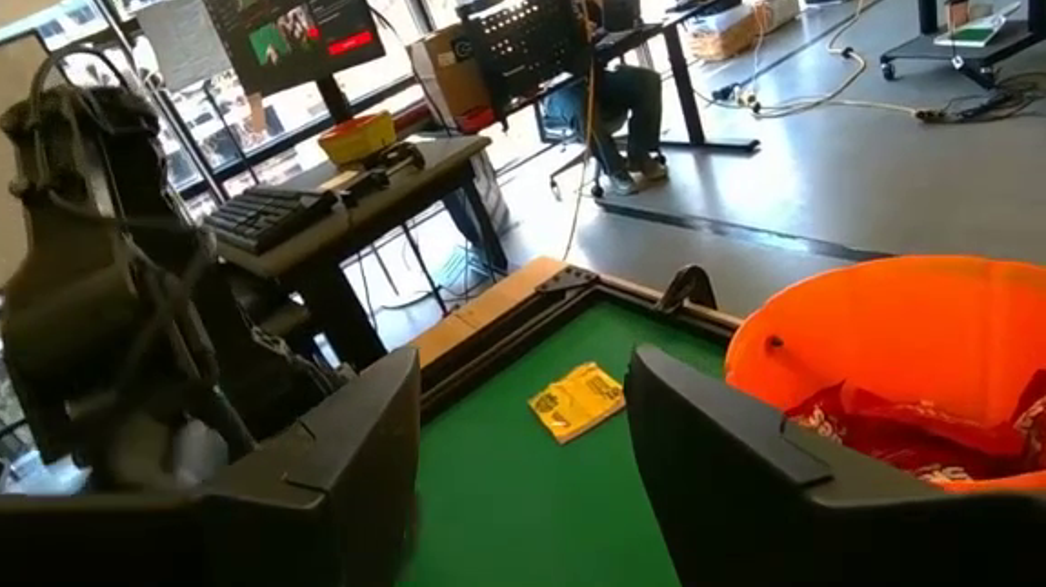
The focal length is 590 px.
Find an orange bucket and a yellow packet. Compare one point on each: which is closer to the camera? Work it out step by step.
Orange bucket: pixel (919, 326), depth ≈ 35.8 cm
Yellow packet: pixel (579, 402), depth ≈ 56.1 cm
Depths: 35.8 < 56.1
Closer: orange bucket
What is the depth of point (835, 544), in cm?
5.3
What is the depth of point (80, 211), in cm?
31.8
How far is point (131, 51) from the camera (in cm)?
311.7
